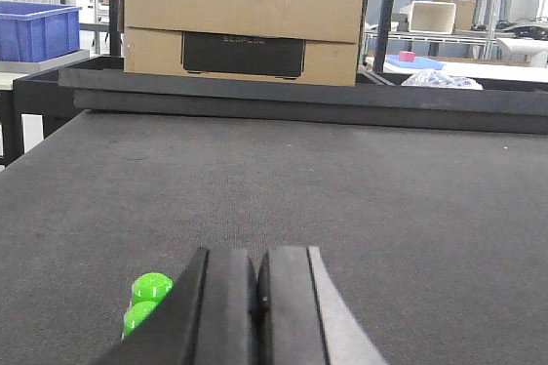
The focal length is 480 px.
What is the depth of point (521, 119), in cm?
95.8
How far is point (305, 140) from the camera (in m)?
0.832
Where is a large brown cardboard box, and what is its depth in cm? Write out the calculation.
Location: (239, 21)
Endpoints: (122, 14), (359, 30)
Size in the image = sqrt((359 - 122)^2 + (30 - 14)^2) = 238 px
True size: about 45.2 cm
Depth = focal length * true size / size in the image = 480 * 45.2 / 238 = 91.2 cm
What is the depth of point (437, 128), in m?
0.963
